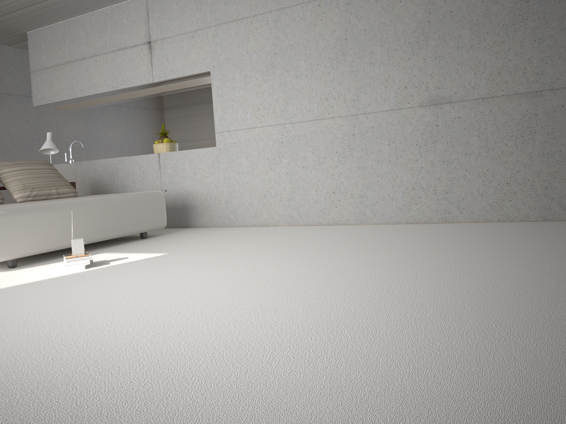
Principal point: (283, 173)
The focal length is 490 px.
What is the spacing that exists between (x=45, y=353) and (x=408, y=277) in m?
1.81

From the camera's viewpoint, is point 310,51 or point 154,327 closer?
point 154,327

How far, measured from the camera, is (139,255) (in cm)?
431

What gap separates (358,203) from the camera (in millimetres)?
5279

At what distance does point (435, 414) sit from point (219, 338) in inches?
37.3

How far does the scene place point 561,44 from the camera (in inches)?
171

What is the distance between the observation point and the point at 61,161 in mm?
9142

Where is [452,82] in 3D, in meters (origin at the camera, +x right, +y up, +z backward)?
(1.66, 0.88, -4.78)

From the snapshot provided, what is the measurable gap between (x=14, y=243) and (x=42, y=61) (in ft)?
14.6

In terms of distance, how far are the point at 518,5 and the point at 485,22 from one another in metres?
0.31

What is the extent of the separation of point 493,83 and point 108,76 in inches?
199

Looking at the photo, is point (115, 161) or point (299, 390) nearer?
point (299, 390)

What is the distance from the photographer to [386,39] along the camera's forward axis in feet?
16.6

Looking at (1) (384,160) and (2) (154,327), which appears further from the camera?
(1) (384,160)

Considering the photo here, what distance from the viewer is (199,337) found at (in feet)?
6.49

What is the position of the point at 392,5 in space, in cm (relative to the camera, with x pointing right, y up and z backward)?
(112, 172, -502)

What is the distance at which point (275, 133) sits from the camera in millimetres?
5715

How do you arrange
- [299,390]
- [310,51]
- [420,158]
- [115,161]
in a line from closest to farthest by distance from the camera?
1. [299,390]
2. [420,158]
3. [310,51]
4. [115,161]

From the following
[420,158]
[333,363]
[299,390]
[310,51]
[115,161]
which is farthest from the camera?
[115,161]

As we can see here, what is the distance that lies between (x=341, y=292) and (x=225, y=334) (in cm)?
74

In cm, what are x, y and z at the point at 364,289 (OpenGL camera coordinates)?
(42, -60, -252)

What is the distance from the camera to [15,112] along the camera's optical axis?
840cm

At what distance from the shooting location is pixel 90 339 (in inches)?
81.0
